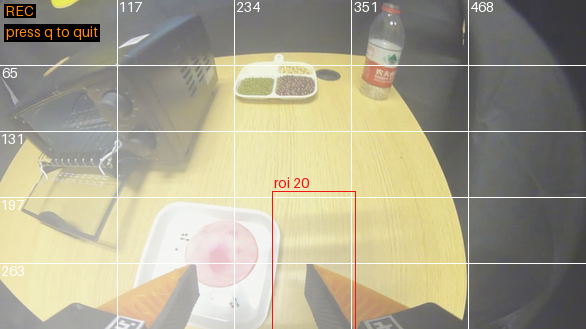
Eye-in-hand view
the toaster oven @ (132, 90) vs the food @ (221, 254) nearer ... toaster oven
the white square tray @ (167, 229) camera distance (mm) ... 223
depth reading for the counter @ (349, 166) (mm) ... 299
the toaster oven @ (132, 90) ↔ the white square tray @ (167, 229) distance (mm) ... 184
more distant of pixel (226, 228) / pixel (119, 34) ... pixel (119, 34)
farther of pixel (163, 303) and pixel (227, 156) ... pixel (227, 156)
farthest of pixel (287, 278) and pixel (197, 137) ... pixel (197, 137)
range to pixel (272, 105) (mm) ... 381
